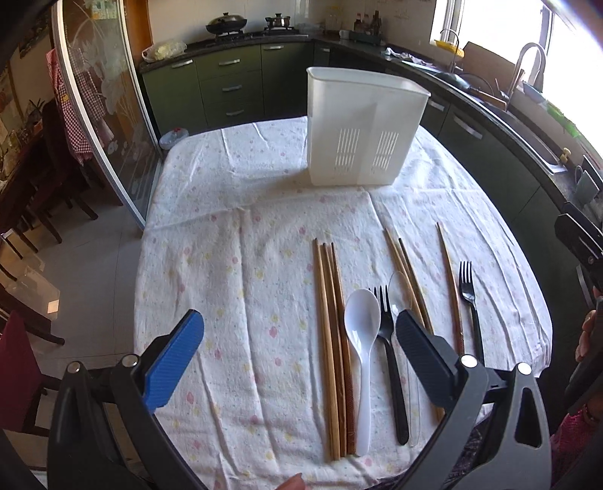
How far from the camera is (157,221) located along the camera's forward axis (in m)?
0.283

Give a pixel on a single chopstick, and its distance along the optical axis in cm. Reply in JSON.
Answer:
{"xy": [450, 279], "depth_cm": 24.2}

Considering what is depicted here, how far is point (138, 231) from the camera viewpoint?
1.174 meters

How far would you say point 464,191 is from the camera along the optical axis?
338 mm

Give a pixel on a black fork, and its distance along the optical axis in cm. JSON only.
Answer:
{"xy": [388, 339], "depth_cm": 20.5}

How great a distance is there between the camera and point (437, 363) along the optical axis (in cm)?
6.6

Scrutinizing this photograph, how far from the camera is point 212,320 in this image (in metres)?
0.215

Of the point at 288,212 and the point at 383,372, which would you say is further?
the point at 288,212

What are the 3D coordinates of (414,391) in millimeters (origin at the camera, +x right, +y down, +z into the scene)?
(114, 142, 176)

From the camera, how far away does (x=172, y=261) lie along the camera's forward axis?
251 mm

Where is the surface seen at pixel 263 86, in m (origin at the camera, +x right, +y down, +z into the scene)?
(-0.277, -1.253, 1.466)

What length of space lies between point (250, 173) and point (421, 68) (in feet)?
3.374

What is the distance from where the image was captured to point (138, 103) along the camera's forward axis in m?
1.088

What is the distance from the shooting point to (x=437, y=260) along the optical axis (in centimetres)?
25.9

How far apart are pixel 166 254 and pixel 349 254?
22.3 centimetres

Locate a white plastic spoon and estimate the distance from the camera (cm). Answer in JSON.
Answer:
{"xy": [363, 339], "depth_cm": 20.8}

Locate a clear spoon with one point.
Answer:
(398,290)

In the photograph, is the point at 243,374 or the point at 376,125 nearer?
the point at 243,374

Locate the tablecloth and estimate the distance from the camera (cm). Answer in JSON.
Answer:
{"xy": [234, 234], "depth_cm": 27.2}

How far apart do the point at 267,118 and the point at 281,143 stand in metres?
1.653

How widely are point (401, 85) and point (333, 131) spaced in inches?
5.02

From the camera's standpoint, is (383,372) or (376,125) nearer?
(383,372)
